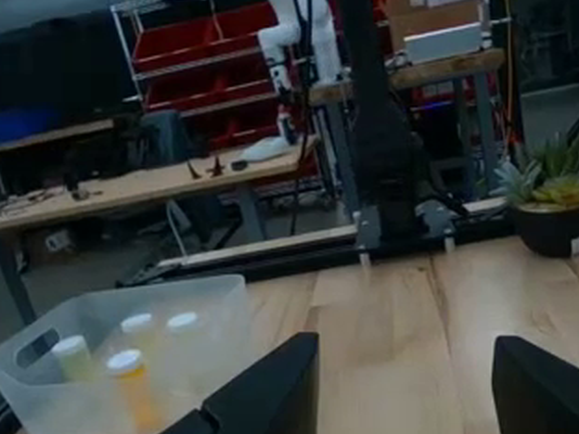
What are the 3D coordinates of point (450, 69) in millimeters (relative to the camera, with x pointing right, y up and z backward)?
(576, 525, -2131)

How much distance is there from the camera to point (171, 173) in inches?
114.12

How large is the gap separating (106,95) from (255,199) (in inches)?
101.59

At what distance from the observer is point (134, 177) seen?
10.012 feet

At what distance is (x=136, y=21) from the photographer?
15.069 ft

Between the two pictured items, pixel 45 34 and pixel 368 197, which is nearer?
pixel 368 197

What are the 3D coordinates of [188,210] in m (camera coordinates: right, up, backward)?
(-0.497, 0.027, -3.123)

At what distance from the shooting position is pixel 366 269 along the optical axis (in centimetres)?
74.3

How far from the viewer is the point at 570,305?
0.516m

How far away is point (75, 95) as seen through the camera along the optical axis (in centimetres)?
484.0

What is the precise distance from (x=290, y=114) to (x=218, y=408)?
2.731 m

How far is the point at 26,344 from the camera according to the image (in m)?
0.566

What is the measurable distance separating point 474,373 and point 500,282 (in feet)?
0.591

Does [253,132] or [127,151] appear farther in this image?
[253,132]

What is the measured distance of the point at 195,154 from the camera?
321.9 cm

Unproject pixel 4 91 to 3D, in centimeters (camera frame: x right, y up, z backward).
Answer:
(-215.3, 94.5, -495.6)

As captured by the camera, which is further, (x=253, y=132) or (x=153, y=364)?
(x=253, y=132)

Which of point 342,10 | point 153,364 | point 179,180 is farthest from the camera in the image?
point 179,180

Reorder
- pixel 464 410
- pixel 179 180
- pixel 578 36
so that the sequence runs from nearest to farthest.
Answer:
1. pixel 464 410
2. pixel 179 180
3. pixel 578 36

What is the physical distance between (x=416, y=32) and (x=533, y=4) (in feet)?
8.679

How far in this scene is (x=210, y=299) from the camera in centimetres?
58.8

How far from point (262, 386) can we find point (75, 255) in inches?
178.01

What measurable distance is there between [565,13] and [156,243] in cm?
342.0
